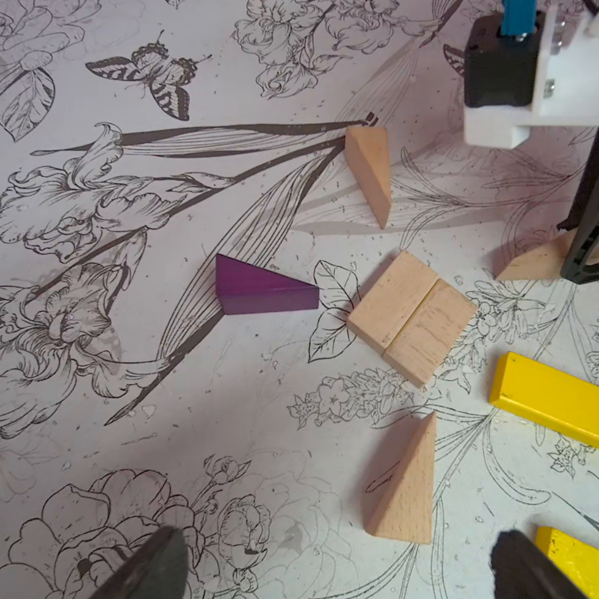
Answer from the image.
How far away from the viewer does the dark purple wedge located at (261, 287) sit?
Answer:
around 23.4 centimeters
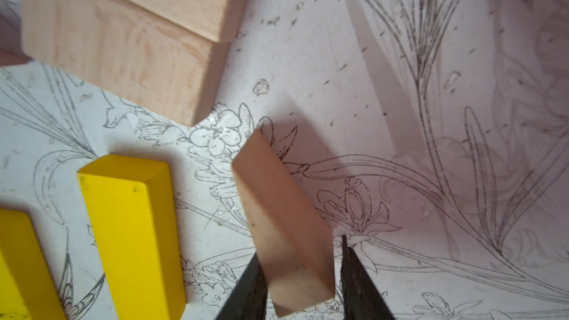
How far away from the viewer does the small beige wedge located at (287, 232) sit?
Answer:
around 7.5 centimeters
